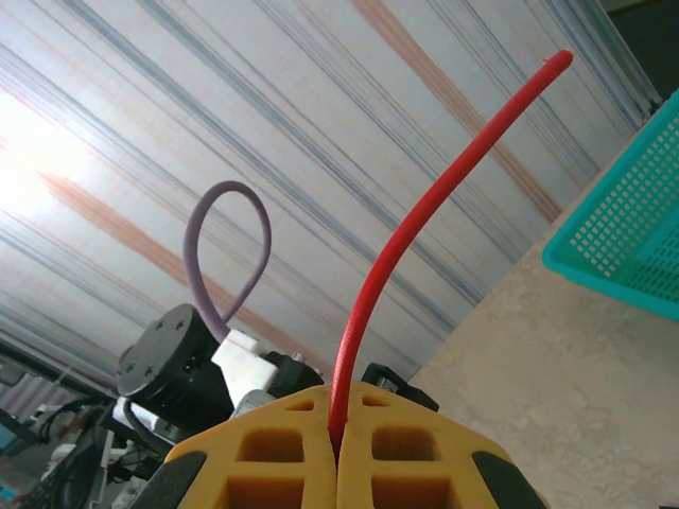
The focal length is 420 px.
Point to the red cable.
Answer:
(394, 255)

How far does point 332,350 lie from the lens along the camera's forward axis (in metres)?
0.809

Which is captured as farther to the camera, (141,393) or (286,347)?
(286,347)

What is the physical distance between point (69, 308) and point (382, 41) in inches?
26.70

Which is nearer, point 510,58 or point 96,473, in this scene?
point 96,473

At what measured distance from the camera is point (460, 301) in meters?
0.831

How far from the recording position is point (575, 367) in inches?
21.35

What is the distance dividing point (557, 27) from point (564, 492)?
710mm

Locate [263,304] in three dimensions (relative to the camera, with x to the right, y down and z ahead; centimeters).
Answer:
(-13.3, 9.6, 75.6)

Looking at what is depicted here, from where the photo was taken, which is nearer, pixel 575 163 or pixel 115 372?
pixel 115 372

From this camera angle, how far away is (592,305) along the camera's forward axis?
0.578 m

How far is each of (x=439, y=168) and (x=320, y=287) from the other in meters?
0.304

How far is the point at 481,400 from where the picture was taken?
624 mm

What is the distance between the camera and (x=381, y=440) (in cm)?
7.2

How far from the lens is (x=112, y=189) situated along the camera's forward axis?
653 mm

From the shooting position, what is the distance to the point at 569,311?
604 mm

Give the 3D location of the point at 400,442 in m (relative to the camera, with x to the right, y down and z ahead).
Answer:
(0.011, 0.034, 0.073)

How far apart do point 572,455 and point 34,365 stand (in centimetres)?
79.8
